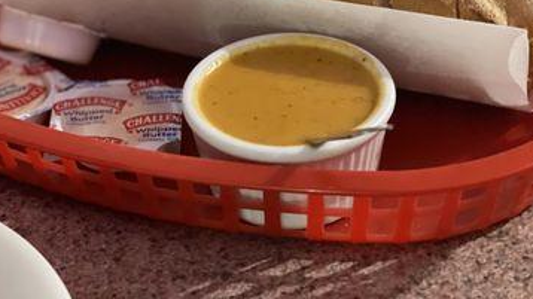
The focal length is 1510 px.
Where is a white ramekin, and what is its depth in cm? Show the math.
Pixel: (291, 153)
Endpoints: (185, 118), (383, 136)
Size in the image = √((383 − 185)² + (136 − 118)²) = 199 px
Actual size ≈ 6.4 cm
Depth = focal length × actual size / size in the image = 1510 × 6.4 / 199 = 48.6 cm
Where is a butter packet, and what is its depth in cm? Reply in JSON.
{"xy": [3, 82], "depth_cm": 55.7}
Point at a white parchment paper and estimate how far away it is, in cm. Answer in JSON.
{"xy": [253, 12], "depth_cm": 53.2}
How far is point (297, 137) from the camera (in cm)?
48.1
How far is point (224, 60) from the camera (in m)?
0.518
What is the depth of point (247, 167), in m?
0.473
